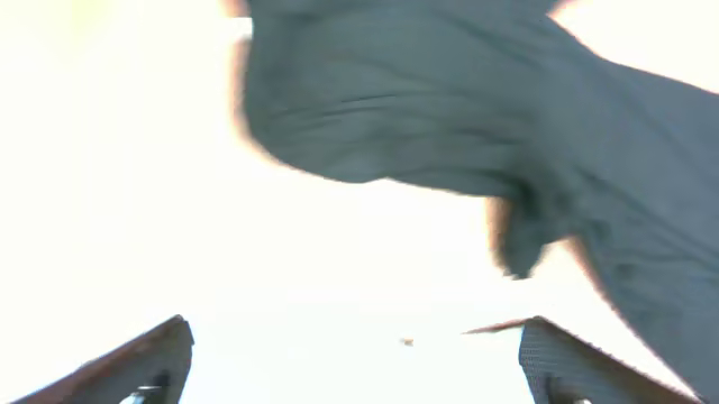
how much to move the arm left or right and up or down so it lines up with the fabric at pixel (445, 94)

Shift it 7.9 centimeters to the right and 2.2 centimeters up.

How far is the fabric at pixel (445, 94) from where the picture was taken?

32.9 centimeters.

